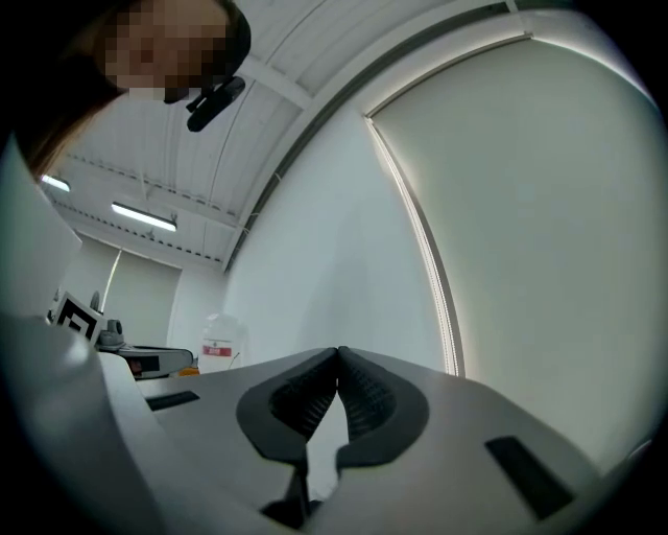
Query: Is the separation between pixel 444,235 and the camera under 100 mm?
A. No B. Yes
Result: A. No
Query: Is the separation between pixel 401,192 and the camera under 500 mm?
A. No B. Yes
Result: B. Yes
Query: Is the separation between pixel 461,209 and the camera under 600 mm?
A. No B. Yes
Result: B. Yes
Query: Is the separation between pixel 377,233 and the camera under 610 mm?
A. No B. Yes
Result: B. Yes
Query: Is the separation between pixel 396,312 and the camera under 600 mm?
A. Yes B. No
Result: A. Yes
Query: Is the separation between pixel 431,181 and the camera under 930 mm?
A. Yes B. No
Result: A. Yes
